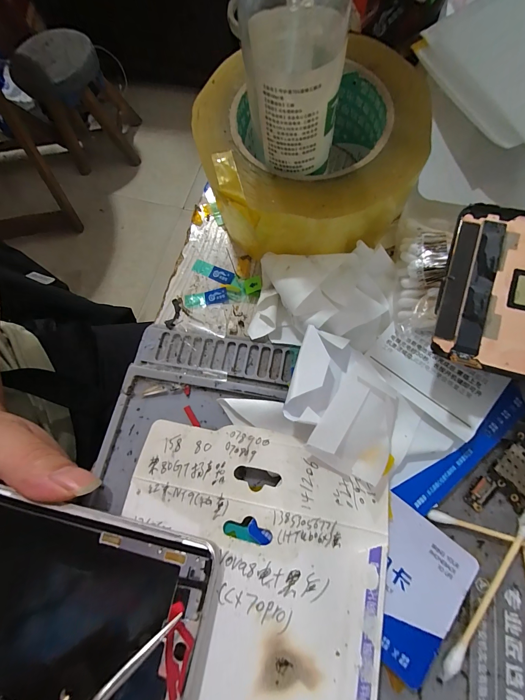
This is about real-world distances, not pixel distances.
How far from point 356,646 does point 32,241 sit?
4.568 ft

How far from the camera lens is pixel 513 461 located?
125mm

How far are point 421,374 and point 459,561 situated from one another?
0.263 feet

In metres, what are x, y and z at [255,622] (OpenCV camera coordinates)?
(-0.002, 0.112, 0.120)

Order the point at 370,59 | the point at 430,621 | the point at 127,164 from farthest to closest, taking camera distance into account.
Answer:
1. the point at 127,164
2. the point at 370,59
3. the point at 430,621

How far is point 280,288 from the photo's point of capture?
0.148m

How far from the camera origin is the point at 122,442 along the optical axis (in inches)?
6.08

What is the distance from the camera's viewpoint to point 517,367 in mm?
109

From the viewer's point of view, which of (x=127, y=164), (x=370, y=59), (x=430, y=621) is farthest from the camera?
(x=127, y=164)

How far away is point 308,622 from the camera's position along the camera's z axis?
118 mm

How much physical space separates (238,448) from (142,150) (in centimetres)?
143.0

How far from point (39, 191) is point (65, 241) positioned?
0.377 metres

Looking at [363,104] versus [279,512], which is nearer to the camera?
[279,512]

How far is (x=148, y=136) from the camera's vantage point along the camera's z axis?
119.6 centimetres

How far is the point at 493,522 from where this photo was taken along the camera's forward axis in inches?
4.90

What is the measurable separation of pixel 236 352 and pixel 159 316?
0.054 metres

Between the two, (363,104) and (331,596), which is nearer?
(331,596)

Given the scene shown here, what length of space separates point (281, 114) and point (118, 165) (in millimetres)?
1422

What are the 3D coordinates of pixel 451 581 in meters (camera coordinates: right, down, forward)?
(0.079, 0.096, 0.116)

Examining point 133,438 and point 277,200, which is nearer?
point 277,200

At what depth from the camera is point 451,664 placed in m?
0.113

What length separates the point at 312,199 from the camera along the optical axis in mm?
127

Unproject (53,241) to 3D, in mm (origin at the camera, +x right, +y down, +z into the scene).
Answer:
(-758, -399, 1087)
